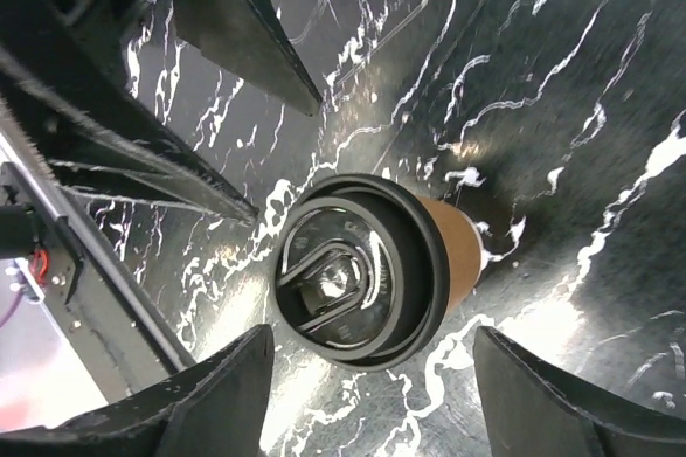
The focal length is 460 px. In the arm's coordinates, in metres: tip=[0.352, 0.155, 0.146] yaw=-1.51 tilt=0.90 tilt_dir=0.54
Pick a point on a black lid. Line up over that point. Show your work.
Black lid: pixel (359, 284)
Spot straight below the gripper: (427, 313)
Error right in the picture ≈ -0.026 m
Error up in the picture ≈ 0.012 m
Picture right, in the arm's axes = (cos(yaw), sin(yaw)) = (cos(-1.51), sin(-1.51)) = (0.061, -0.998)
Picture up, in the arm's axes = (-sin(yaw), cos(yaw)) = (0.998, 0.061)
Move = error right × picture right + error up × picture up = -0.026 × (0.061, -0.998) + 0.012 × (0.998, 0.061) = (0.010, 0.027) m
Target = tip + move = (0.352, 0.155) + (0.010, 0.027) = (0.362, 0.182) m
Distance to move = √(0.010² + 0.027²) = 0.029 m
Lined up before the move (within 0.02 m)? 0.029 ≥ 0.02, so no
